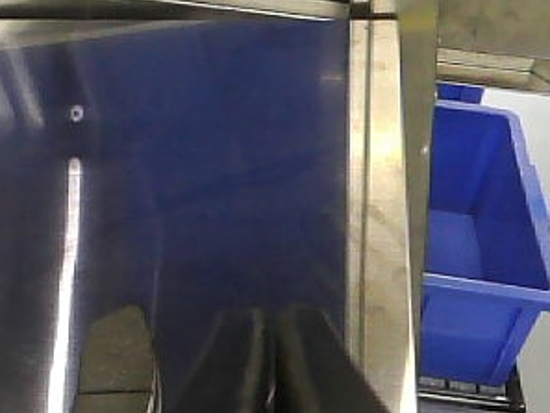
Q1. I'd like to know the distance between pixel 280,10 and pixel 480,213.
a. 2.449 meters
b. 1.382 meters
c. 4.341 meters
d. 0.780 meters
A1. d.

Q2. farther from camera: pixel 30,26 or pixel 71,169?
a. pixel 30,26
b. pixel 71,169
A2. a.

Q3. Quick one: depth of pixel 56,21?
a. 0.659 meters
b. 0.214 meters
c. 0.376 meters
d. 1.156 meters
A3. a.

